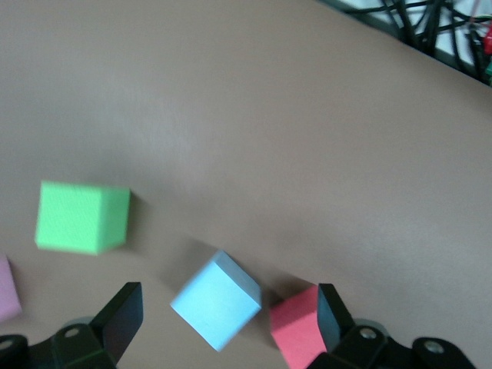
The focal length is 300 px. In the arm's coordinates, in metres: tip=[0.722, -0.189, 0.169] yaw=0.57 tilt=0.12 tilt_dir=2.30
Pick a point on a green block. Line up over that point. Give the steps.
Green block: at (81, 217)
Where the gripper would land: (242, 247)
Gap right in the picture ~ -0.150 m
Gap up in the picture ~ 0.042 m
Picture right, in the arm's axes = (cos(yaw), sin(yaw)) = (cos(0.57), sin(0.57)) = (0.842, 0.540)
Picture up, in the arm's axes = (-sin(yaw), cos(yaw)) = (-0.540, 0.842)
Move = gap right * picture right + gap up * picture up = -0.150 * (0.842, 0.540) + 0.042 * (-0.540, 0.842) = (-0.149, -0.046) m
Goal = tip + move = (0.722, -0.189) + (-0.149, -0.046) = (0.573, -0.235) m
Length of the move = sqrt((-0.149)**2 + (-0.046)**2) = 0.156 m
Lined up already (within 0.02 m)? 0.156 >= 0.02, so no
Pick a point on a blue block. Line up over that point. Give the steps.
Blue block: at (215, 300)
Where the gripper would land: (242, 247)
Gap right in the picture ~ -0.024 m
Gap up in the picture ~ -0.039 m
Picture right, in the arm's axes = (cos(yaw), sin(yaw)) = (cos(0.57), sin(0.57)) = (0.842, 0.540)
Picture up, in the arm's axes = (-sin(yaw), cos(yaw)) = (-0.540, 0.842)
Move = gap right * picture right + gap up * picture up = -0.024 * (0.842, 0.540) + (-0.039) * (-0.540, 0.842) = (0.001, -0.046) m
Goal = tip + move = (0.722, -0.189) + (0.001, -0.046) = (0.723, -0.235) m
Length of the move = sqrt(0.001**2 + (-0.046)**2) = 0.046 m
Lined up already (within 0.02 m)? 0.046 >= 0.02, so no
